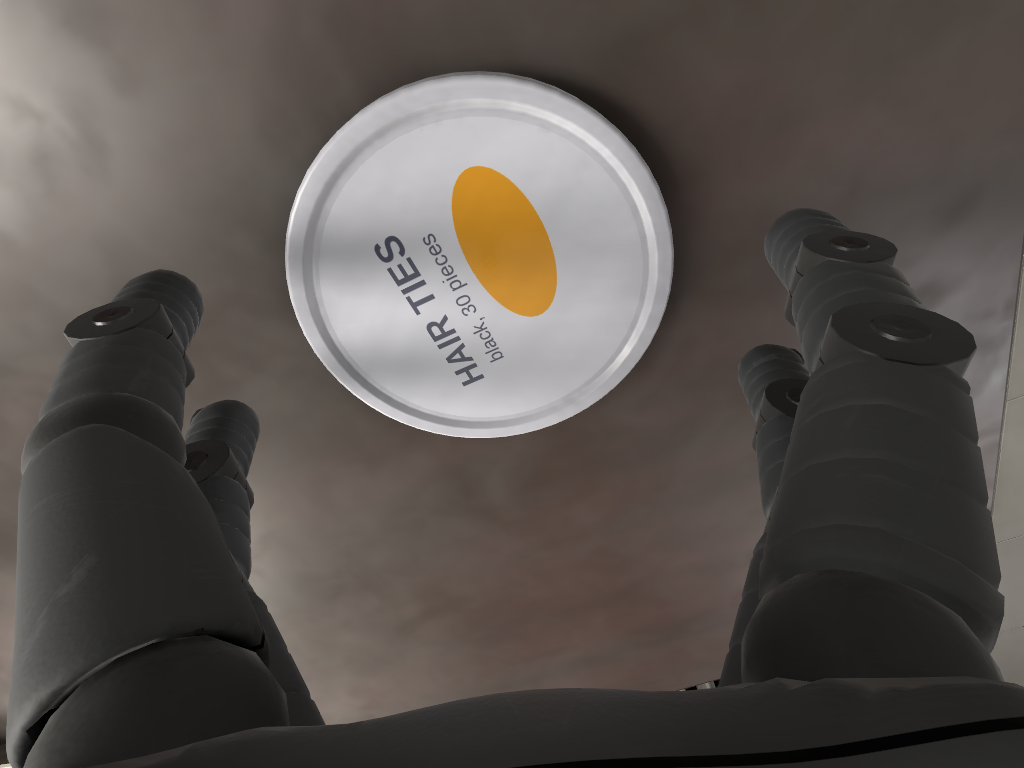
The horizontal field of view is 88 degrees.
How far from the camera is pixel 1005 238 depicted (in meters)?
0.166

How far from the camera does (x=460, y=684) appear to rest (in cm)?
30.6

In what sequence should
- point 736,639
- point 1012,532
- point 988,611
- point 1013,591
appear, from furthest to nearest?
1. point 1013,591
2. point 1012,532
3. point 736,639
4. point 988,611

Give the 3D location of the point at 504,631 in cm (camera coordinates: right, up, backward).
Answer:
(-0.4, -13.0, -27.7)

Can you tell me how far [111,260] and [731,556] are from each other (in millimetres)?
269

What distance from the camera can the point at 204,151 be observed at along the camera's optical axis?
136 millimetres

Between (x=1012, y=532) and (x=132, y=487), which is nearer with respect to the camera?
(x=132, y=487)

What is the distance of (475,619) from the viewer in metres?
0.269

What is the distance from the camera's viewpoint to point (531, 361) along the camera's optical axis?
17.2 centimetres

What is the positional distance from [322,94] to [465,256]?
0.172ft

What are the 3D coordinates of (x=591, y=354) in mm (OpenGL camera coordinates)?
(26, 10, -172)

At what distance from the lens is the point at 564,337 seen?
0.167 metres

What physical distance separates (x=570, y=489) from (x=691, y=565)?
84mm

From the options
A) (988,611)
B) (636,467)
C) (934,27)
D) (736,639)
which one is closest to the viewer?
(988,611)

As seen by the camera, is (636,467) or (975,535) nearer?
(975,535)

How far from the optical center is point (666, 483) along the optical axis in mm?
220

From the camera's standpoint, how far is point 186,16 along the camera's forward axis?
0.120 m

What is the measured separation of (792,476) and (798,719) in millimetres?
32

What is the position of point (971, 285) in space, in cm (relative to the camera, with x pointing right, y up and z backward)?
(15.2, 3.3, -17.5)

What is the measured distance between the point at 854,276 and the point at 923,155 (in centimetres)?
9.6

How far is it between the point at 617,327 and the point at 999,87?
117 mm

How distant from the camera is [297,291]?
0.494 ft

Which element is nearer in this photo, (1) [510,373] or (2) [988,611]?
(2) [988,611]
